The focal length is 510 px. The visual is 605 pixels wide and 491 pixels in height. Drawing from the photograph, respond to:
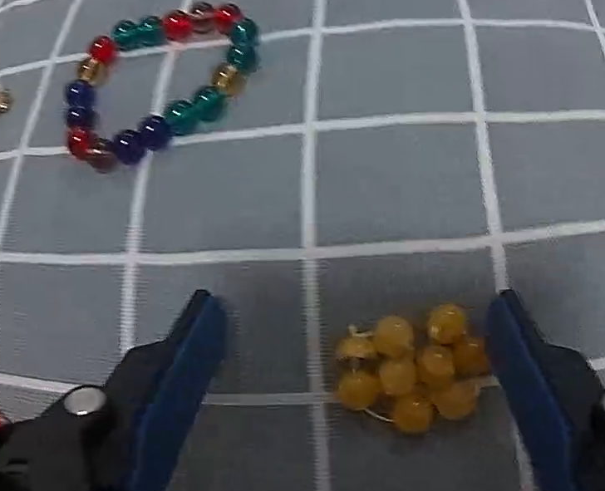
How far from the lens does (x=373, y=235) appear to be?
133 millimetres

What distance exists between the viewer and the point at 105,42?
158 mm

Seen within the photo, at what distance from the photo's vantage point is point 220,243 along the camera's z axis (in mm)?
138

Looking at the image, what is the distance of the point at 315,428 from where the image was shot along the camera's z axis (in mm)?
122

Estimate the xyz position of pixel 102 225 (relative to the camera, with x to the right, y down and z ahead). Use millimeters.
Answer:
(-59, -4, 143)

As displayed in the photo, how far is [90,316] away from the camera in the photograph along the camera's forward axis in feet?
0.443

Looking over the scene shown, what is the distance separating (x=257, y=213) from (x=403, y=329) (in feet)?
0.163

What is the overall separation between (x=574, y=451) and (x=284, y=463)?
0.074 metres

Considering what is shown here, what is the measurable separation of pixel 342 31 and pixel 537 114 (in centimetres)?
6.7

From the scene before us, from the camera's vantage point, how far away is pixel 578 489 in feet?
0.197

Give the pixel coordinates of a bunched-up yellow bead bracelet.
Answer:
(418, 367)

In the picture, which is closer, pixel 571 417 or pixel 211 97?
pixel 571 417

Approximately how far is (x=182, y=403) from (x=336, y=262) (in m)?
0.058

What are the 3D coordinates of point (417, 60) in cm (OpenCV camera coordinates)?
(3.5, -5.7, 14.8)

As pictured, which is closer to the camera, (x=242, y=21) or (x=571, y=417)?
(x=571, y=417)

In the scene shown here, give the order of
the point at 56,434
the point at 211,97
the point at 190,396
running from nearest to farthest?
the point at 56,434, the point at 190,396, the point at 211,97

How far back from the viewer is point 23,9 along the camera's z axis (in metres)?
0.179

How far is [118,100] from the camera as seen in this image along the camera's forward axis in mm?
156
